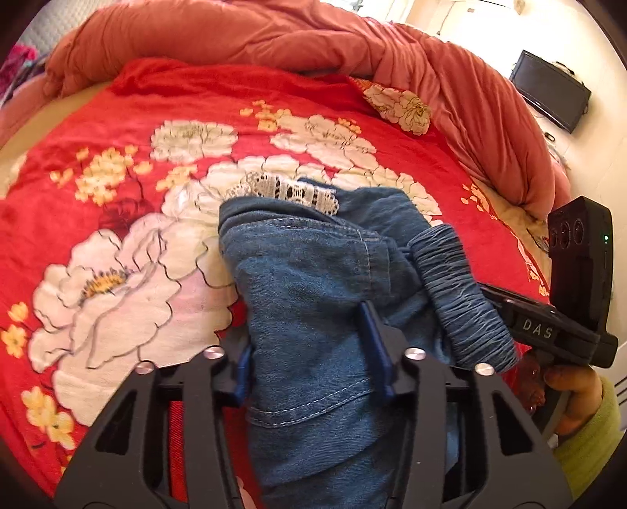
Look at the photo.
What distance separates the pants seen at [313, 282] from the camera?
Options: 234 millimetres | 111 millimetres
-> 111 millimetres
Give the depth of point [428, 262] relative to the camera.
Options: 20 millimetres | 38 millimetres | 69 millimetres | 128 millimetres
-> 128 millimetres
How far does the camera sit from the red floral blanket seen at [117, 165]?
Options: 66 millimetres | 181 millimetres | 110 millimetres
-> 181 millimetres
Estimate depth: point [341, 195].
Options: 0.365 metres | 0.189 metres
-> 0.189 metres
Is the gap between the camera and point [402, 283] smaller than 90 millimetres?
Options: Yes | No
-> No
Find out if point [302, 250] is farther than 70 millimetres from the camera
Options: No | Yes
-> Yes
